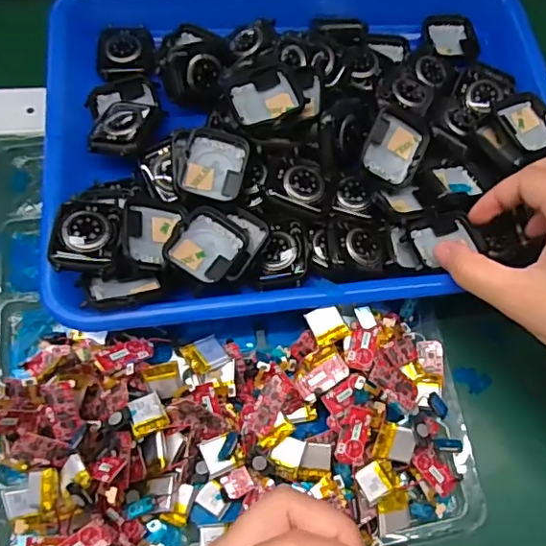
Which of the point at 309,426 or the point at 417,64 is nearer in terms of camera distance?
the point at 309,426

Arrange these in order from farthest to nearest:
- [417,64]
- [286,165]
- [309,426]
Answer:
[417,64], [286,165], [309,426]

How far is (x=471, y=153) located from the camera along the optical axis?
338 millimetres

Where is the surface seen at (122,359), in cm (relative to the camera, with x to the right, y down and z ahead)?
(-7.8, 4.7, 28.8)

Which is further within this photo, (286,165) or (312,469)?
(286,165)

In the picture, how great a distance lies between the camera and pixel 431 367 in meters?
0.301

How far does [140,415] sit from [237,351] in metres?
0.062

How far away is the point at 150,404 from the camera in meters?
0.280

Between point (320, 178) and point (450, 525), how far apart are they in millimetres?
207

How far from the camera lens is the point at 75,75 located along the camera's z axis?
366 millimetres

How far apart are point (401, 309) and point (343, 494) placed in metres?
0.109

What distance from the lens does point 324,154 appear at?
0.333 metres

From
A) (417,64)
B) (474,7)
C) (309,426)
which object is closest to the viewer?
(309,426)

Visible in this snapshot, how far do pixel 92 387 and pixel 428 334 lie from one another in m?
0.191

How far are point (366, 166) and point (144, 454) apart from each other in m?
0.204

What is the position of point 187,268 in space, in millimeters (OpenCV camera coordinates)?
(-45, -1, 297)

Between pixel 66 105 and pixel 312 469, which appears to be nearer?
pixel 312 469

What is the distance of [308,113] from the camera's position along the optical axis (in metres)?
0.334

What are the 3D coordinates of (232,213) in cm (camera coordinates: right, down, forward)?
(-2.2, -3.3, 31.8)

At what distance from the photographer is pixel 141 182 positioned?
341mm

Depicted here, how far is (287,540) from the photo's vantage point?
0.188m

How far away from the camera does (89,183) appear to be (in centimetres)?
33.9

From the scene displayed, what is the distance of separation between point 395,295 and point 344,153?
95 millimetres
